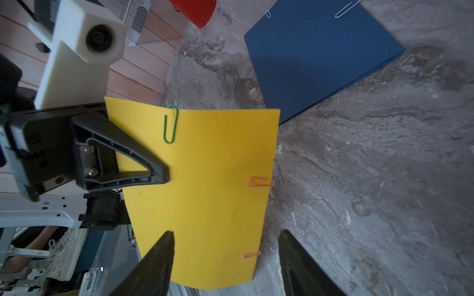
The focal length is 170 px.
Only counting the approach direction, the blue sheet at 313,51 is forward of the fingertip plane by 0.202 m.
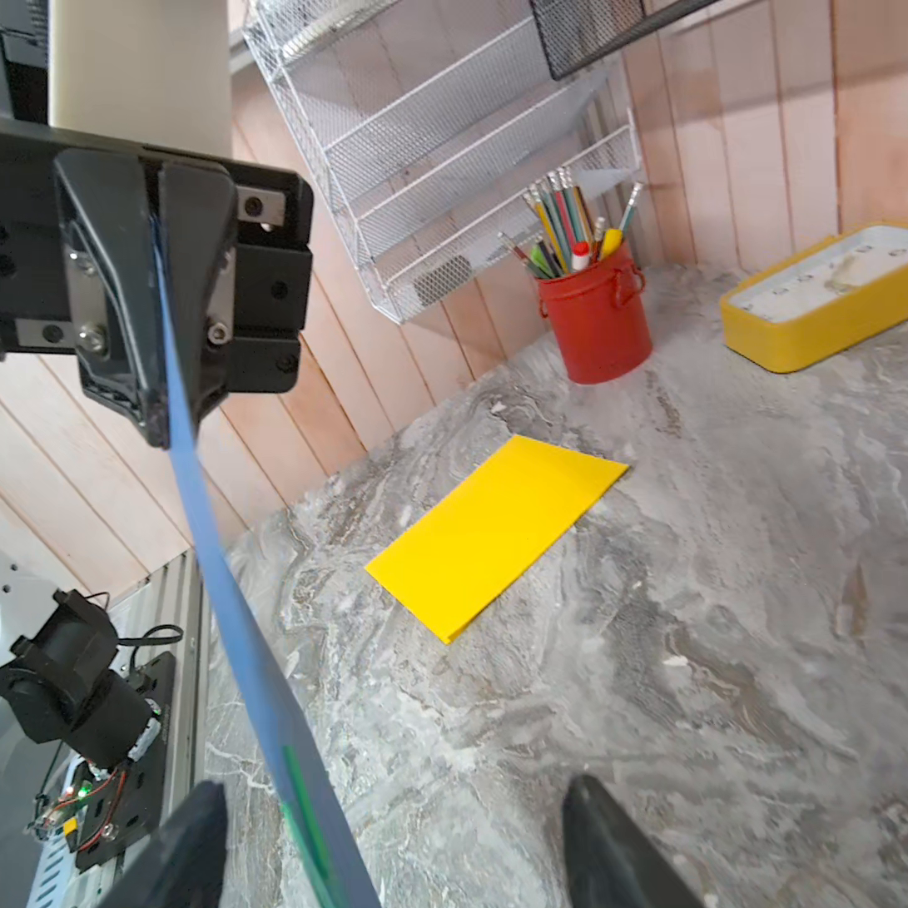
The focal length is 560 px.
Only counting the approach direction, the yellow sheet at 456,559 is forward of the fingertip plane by 0.354 m.
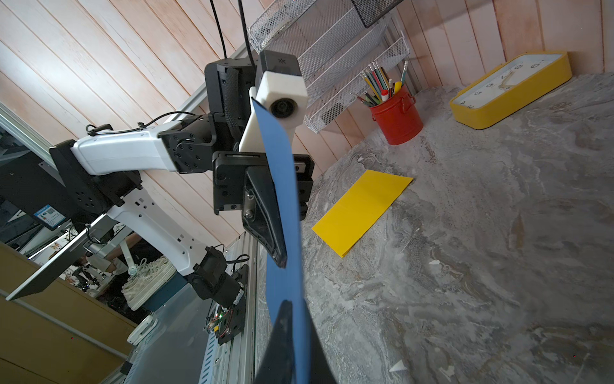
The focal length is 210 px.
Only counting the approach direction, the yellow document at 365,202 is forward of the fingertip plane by 0.360 m.
